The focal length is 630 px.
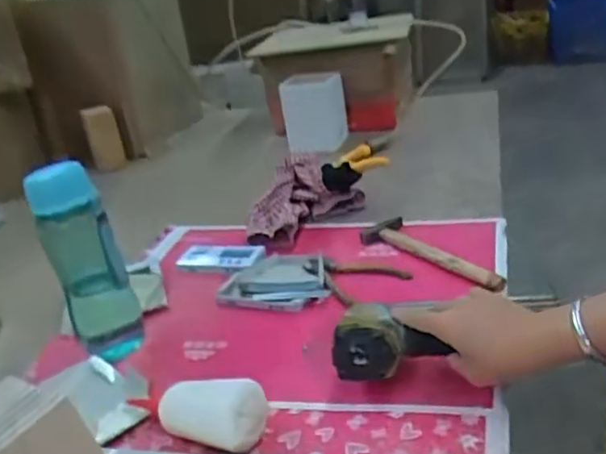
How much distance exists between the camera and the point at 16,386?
1.763ft

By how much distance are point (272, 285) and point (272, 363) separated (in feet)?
0.479

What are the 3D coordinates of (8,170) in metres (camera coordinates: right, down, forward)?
(-0.620, -0.119, 1.377)

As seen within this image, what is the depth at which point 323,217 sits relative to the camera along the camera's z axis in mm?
1032

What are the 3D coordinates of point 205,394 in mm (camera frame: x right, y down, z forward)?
(-92, 159, 606)

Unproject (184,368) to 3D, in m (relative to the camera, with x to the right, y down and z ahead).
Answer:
(-0.136, 0.164, 0.739)

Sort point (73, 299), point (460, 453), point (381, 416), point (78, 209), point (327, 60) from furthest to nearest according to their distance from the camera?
point (327, 60) > point (73, 299) > point (78, 209) > point (381, 416) > point (460, 453)

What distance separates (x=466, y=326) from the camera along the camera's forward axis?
1.834 feet

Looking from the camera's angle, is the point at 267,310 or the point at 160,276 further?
the point at 160,276

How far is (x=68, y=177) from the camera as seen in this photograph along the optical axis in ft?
2.267

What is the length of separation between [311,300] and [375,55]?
2.192 ft

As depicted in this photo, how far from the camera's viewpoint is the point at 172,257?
0.970m

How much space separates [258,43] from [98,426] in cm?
116.5

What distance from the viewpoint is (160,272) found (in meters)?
0.944

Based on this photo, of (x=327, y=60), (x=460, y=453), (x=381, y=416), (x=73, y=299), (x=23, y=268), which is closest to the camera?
(x=460, y=453)

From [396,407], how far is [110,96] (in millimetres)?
1356

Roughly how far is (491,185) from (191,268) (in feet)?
1.879

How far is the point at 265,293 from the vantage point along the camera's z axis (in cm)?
83.8

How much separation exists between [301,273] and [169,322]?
0.611ft

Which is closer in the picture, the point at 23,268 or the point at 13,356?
the point at 13,356

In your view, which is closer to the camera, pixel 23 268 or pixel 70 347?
pixel 70 347

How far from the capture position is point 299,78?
4.247 feet

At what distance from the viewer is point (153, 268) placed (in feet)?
3.084
